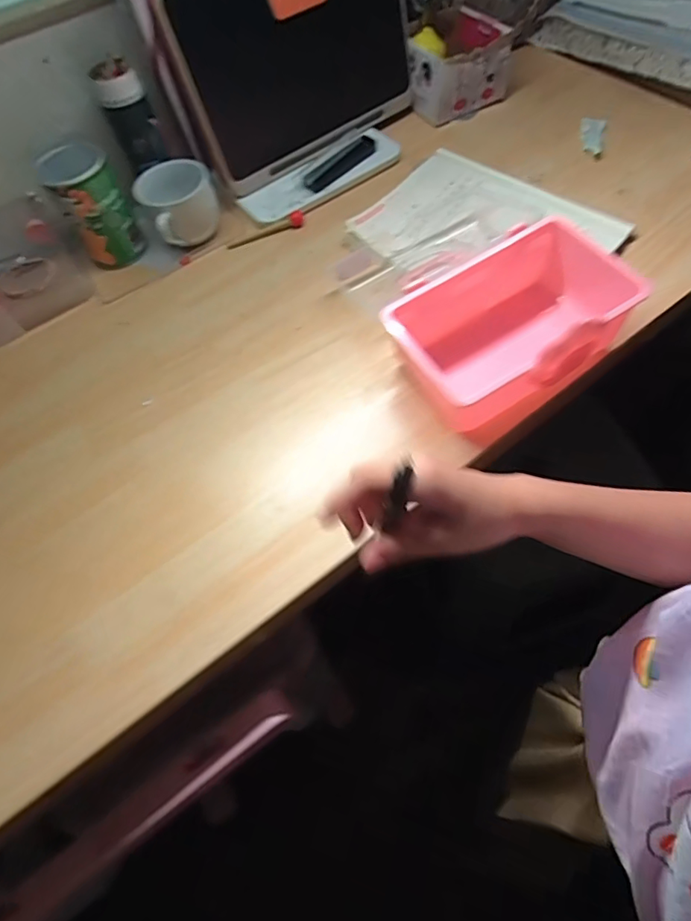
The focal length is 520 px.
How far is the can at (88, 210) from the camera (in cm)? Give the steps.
Endpoints: (56, 147), (134, 263)
Real size: about 15.1 cm
Size in the image = sqrt((134 - 56)^2 + (263 - 147)^2) = 140 px
Depth = focal length * real size / size in the image = 520 * 15.1 / 140 = 56.1 cm
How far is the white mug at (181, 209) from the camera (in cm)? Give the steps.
Endpoints: (179, 158), (179, 248)
Real size: about 9.9 cm
Size in the image = 248 - 158 = 90 px
Depth = focal length * real size / size in the image = 520 * 9.9 / 90 = 57.2 cm
